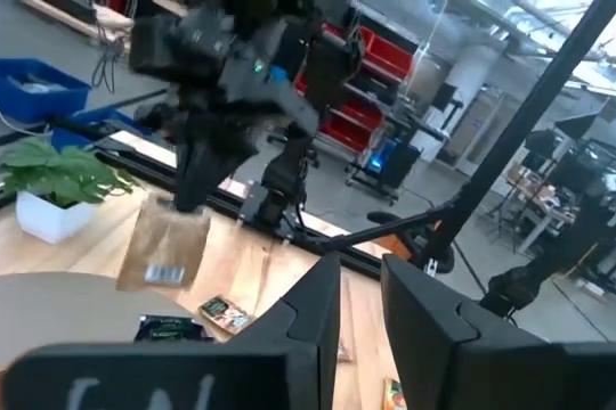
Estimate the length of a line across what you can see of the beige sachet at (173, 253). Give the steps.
True size ≈ 5.9 cm
Edge pixels: (130, 239), (199, 263)
Size in pixels = √((199 - 130)² + (263 - 239)²) = 73 px
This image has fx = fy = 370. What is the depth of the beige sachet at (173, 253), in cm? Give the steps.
Depth = focal length × true size / size in pixels = 370 × 5.9 / 73 = 29.9 cm
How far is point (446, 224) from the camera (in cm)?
79.9
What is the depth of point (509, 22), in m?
4.44
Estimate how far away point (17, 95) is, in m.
2.16
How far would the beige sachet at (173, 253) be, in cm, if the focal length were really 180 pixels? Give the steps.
Depth = focal length × true size / size in pixels = 180 × 5.9 / 73 = 14.5 cm
